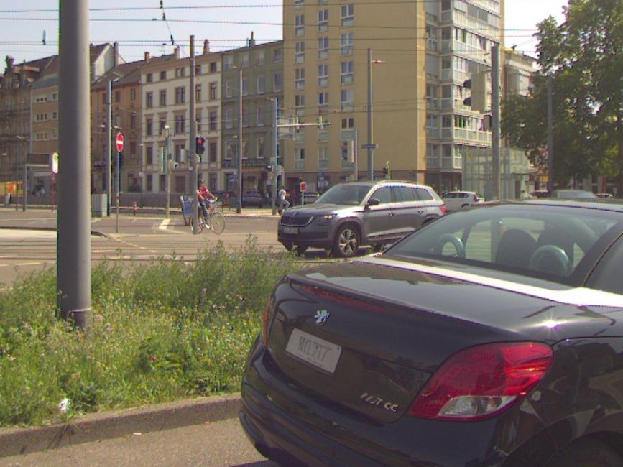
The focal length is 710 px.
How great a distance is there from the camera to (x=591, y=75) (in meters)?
64.6

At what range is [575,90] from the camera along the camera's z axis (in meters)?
62.6

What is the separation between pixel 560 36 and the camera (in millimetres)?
68397

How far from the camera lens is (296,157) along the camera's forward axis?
2916 inches

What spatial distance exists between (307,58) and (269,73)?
5475 millimetres

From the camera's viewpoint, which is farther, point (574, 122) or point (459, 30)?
point (459, 30)

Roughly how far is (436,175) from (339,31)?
16692 mm

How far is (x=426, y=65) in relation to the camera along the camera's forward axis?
223 ft

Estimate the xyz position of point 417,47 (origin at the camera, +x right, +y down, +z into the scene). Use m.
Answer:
(9.78, -16.64, 66.41)

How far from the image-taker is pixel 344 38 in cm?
6985

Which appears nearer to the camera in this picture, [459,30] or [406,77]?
[406,77]

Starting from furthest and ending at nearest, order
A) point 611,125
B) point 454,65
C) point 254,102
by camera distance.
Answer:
1. point 254,102
2. point 454,65
3. point 611,125

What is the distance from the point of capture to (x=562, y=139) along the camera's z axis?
210ft

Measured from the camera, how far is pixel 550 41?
228ft

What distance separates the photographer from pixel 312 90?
7232cm

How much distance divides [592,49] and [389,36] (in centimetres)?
1750

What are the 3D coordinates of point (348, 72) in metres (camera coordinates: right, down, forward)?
(3.58, -15.33, 70.07)

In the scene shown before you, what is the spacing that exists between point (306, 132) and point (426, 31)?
15.2 metres

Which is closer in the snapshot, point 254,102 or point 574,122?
point 574,122

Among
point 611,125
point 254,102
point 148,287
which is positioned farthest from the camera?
point 254,102

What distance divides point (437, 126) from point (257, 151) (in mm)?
19631

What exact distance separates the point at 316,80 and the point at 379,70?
737cm

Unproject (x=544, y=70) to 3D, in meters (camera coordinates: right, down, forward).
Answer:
(19.23, -13.11, 61.01)
